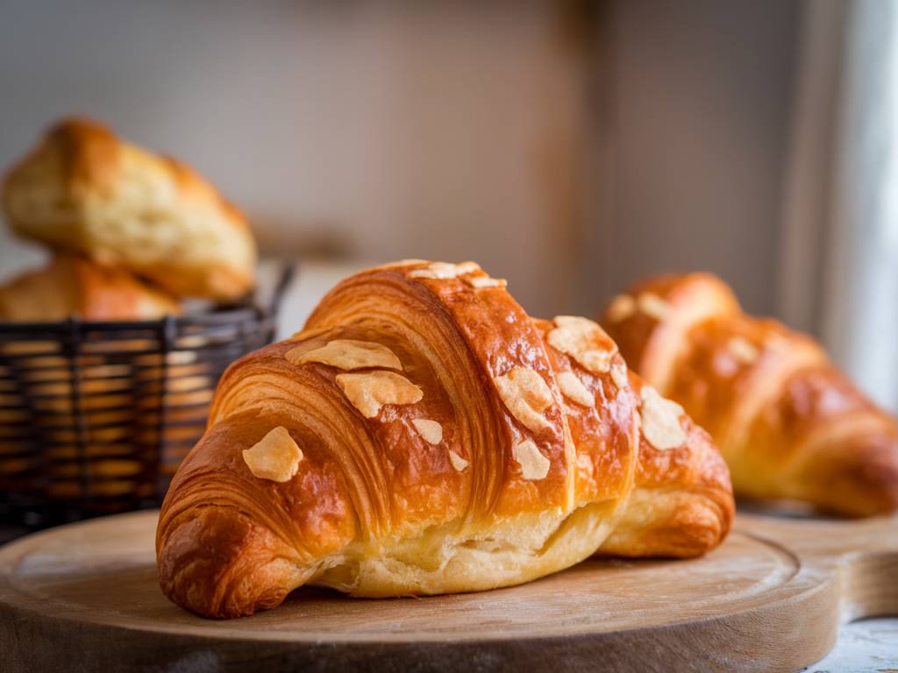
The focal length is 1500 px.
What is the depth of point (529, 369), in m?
0.36
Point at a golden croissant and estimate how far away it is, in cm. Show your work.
Position in the image: (431, 454)
Endpoints: (174, 481), (695, 427)
Apparent size = sqrt((695 - 174)^2 + (481 - 427)^2) = 524 px
True size: about 12.4 cm
Distance = focal length * true size / apparent size = 1500 * 12.4 / 524 = 35.5 cm
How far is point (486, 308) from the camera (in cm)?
36.6
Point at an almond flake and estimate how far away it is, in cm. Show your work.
Position in the image: (347, 356)
Endpoints: (285, 353), (398, 358)
Apparent size = sqrt((398 - 285)^2 + (358 - 353)^2) = 113 px
True size: about 2.8 cm
Distance = focal length * true size / apparent size = 1500 * 2.8 / 113 = 37.2 cm
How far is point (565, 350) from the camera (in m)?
0.38
